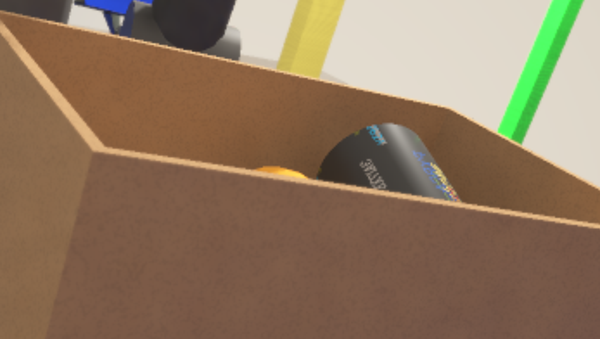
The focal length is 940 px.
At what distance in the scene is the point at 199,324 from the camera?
1.104ft

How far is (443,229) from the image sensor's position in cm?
37.3

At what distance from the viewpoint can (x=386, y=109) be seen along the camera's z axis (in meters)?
0.584

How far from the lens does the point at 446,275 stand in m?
0.384
